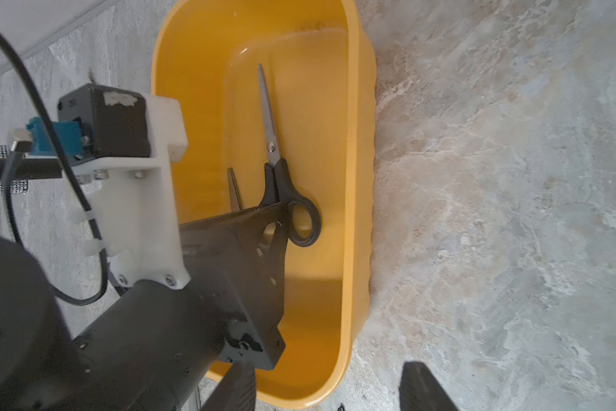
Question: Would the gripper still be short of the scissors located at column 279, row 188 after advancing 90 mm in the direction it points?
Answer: yep

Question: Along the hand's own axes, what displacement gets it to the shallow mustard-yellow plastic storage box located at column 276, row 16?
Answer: left by 41 mm, up by 81 mm, forward by 218 mm

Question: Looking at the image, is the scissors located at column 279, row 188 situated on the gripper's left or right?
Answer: left

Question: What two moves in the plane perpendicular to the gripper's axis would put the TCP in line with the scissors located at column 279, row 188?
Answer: left by 39 mm, down by 33 mm

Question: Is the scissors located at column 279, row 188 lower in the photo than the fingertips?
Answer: nope

